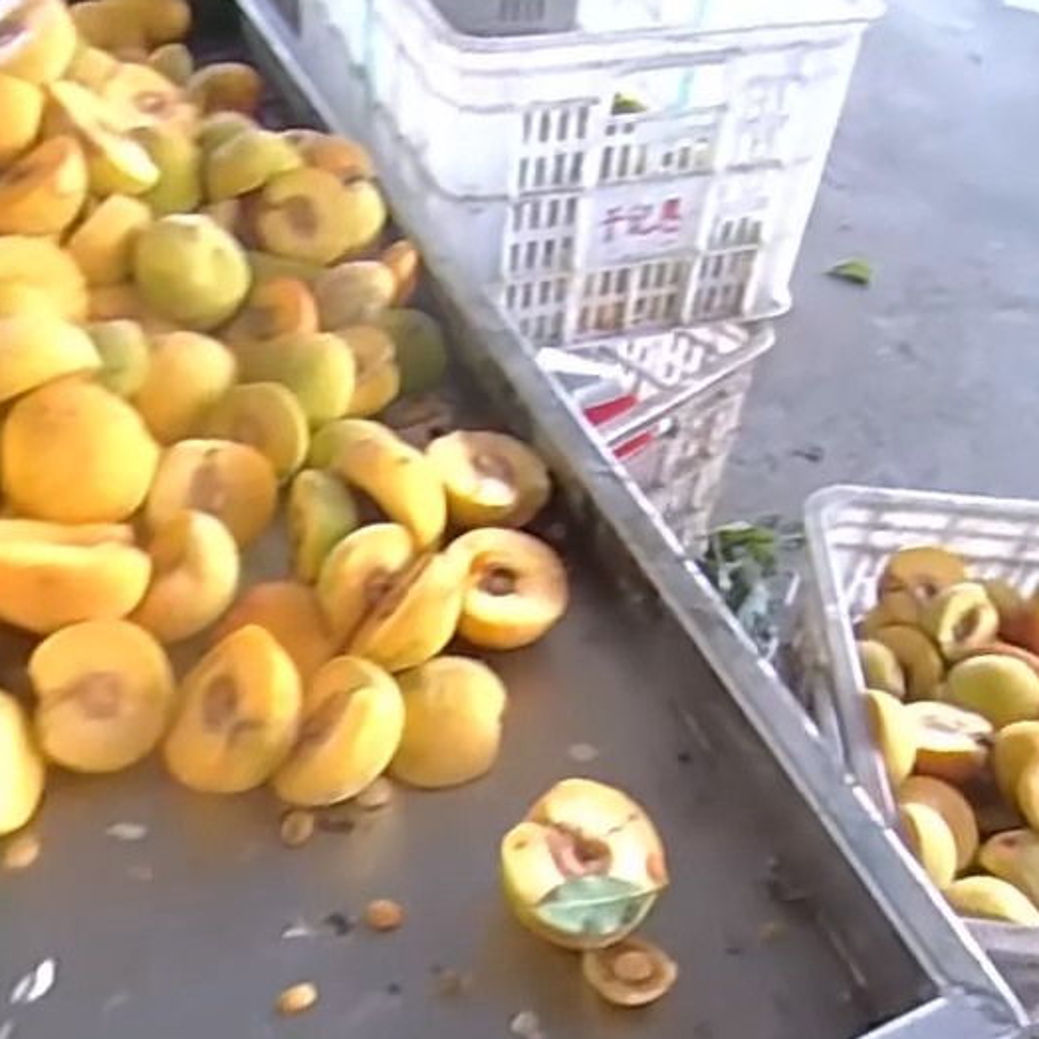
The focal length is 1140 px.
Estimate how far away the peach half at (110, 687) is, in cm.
50.3
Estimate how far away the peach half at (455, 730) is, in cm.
52.0
